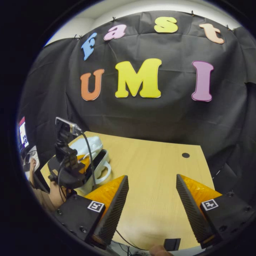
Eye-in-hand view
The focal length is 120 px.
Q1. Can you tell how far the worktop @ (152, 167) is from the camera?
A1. Its depth is about 61.6 centimetres.

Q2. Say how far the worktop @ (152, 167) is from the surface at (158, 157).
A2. I'd say 11.1 centimetres.

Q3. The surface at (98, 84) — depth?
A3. Estimated at 92.4 centimetres.

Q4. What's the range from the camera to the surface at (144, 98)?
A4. Approximately 79.1 centimetres.

